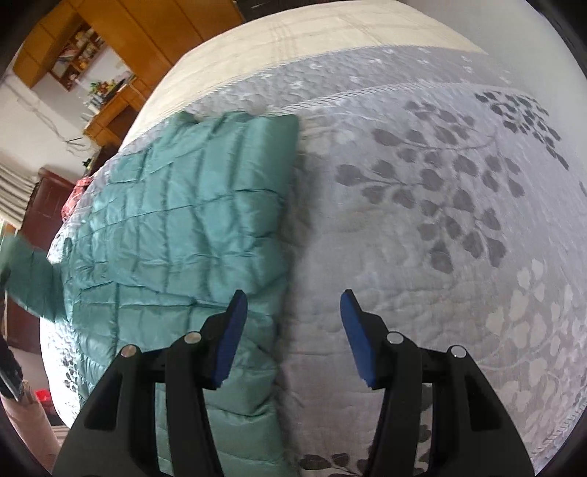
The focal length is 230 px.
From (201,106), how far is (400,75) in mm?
330

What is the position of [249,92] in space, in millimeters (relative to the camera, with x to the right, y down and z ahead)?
(-70, -233, 296)

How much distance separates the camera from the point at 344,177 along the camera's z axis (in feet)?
0.637

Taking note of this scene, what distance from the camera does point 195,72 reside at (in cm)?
45.2

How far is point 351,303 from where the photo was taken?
0.102m

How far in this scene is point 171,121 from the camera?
0.280 meters

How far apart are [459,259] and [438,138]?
0.408 feet

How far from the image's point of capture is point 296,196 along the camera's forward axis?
203mm

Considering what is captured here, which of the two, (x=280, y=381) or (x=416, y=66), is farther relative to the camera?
(x=416, y=66)

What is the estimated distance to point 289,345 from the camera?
0.162m

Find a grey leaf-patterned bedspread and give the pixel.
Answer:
(421, 219)

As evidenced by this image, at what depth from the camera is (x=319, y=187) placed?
19.9 centimetres

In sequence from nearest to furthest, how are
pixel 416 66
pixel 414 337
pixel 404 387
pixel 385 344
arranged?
pixel 404 387 < pixel 385 344 < pixel 414 337 < pixel 416 66

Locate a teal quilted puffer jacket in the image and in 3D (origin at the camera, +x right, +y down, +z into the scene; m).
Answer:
(176, 205), at (-0.121, -0.036, 0.207)

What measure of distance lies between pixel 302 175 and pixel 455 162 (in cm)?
15.1

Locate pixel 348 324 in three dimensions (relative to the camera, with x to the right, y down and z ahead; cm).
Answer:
(2.5, 3.9, 9.9)

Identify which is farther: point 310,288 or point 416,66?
point 416,66

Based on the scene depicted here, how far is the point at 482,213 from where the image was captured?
142mm

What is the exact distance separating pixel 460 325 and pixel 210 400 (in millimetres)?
203
